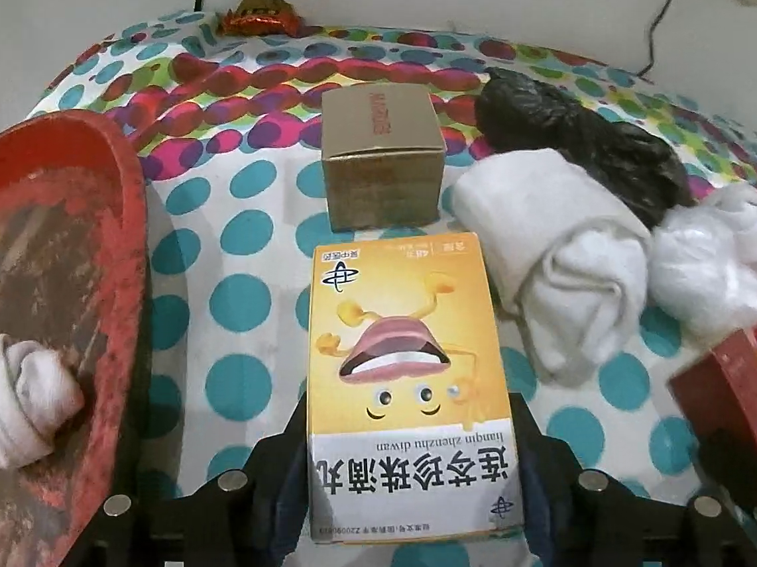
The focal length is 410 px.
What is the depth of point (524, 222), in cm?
12.5
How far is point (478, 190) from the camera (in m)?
0.138
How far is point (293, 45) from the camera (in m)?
0.251
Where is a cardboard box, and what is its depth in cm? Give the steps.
Location: (383, 142)
Edge pixels: (322, 159), (445, 151)
Span in pixels = √((445 − 322)² + (159 − 151)²) = 123 px
Actual span ≈ 4.2 cm
Distance = focal length × actual span ÷ span in pixels = 410 × 4.2 ÷ 123 = 14.0 cm
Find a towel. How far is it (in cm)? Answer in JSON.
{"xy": [564, 247], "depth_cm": 11.6}
